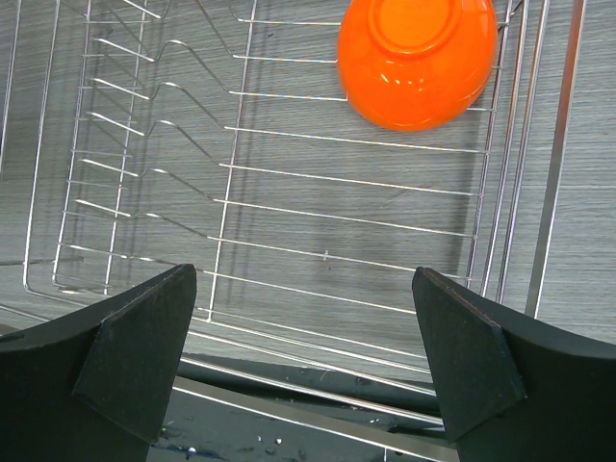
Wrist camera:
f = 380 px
Q1. What about the bowl @ x=416, y=58, within 10 cm of the jaw tips?
A) No B) Yes
A1. A

